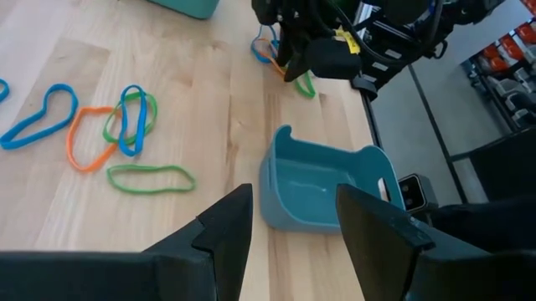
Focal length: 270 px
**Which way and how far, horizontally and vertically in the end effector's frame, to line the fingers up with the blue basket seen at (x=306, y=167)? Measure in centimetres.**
3.3 cm right; 7.5 cm down

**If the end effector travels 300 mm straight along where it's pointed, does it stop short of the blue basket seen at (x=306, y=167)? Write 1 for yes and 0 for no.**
0

